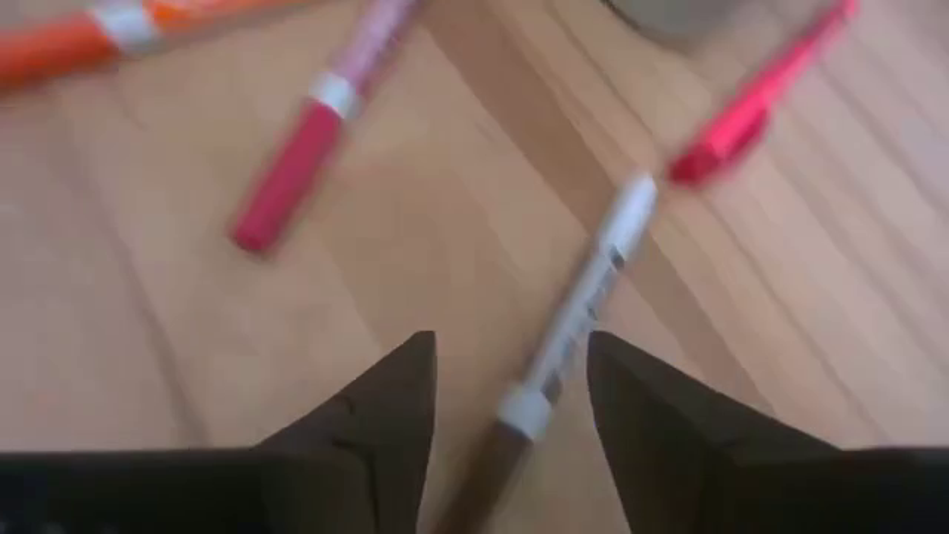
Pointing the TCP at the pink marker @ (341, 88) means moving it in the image up.
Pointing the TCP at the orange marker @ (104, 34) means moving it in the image up.
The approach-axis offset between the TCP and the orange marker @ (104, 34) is 2 inches.
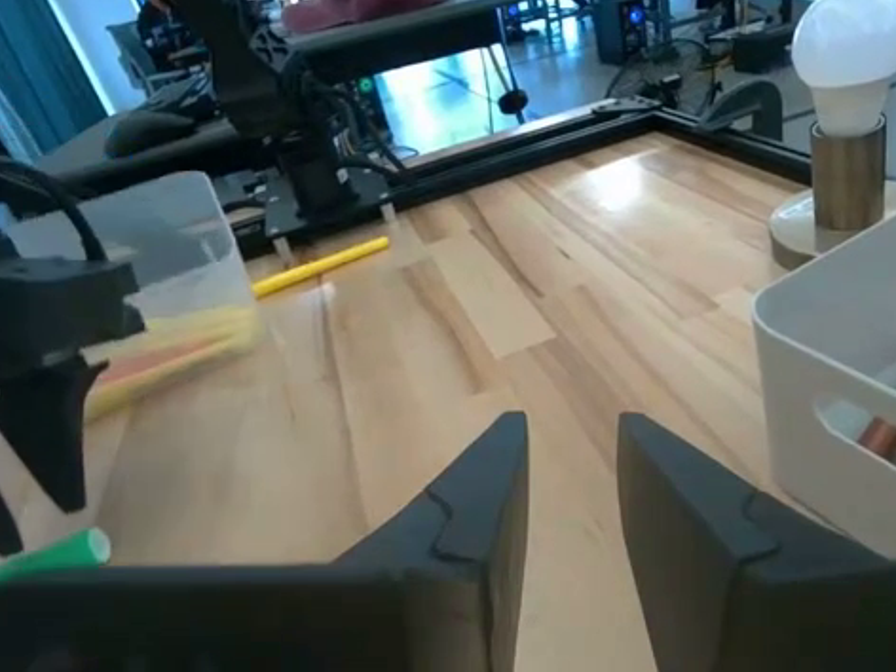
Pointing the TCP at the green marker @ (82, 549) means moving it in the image down.
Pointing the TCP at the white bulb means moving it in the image up.
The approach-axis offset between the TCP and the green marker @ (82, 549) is 5 inches.
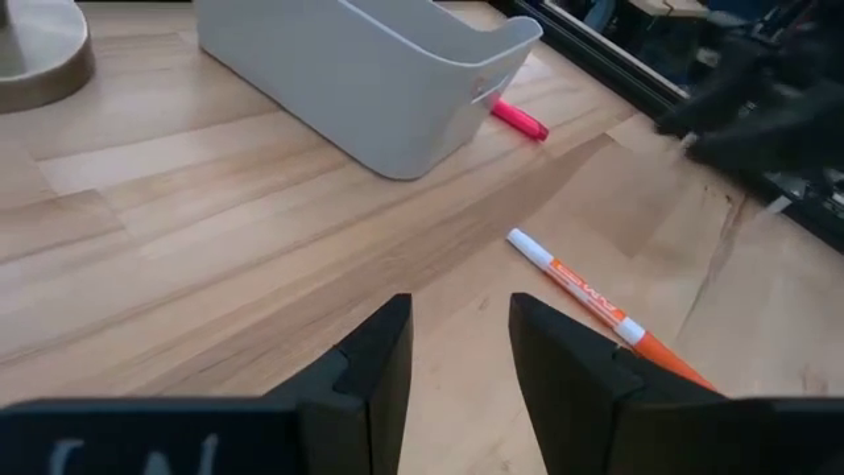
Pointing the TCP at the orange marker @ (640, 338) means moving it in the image down.
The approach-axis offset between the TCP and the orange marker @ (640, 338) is 4 inches.
